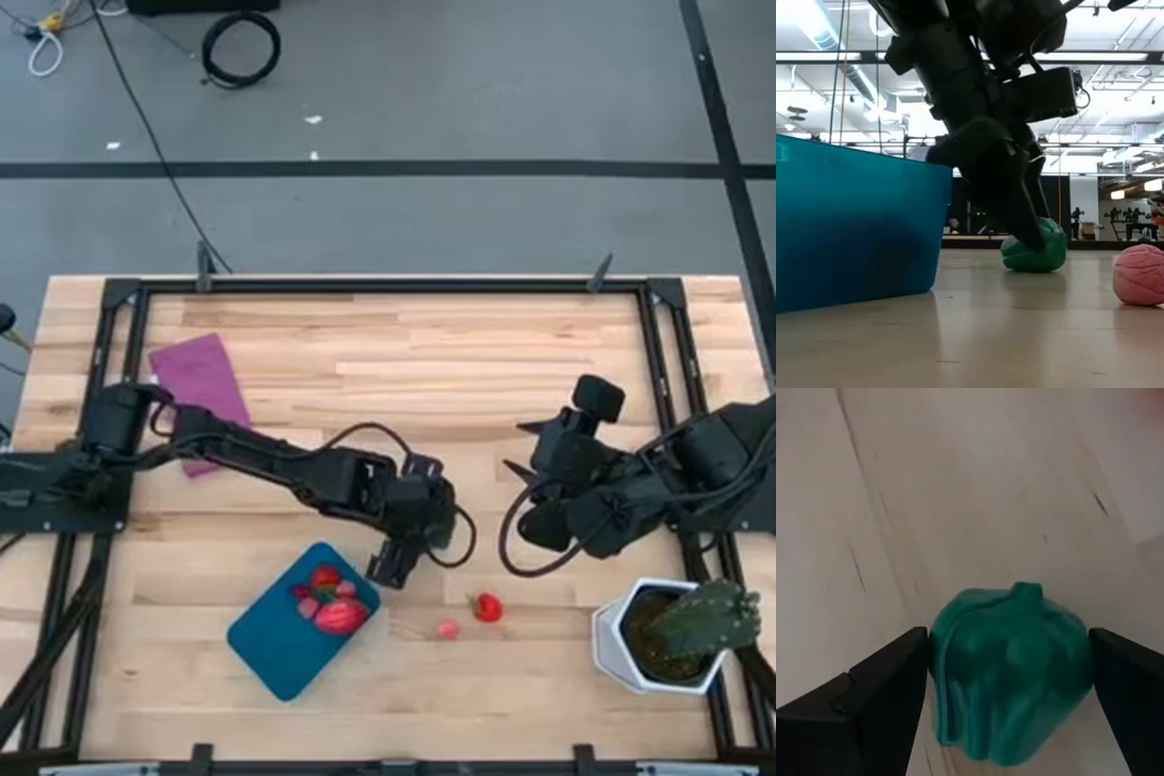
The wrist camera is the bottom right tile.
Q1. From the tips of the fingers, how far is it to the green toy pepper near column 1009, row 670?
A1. That's about 1.4 centimetres.

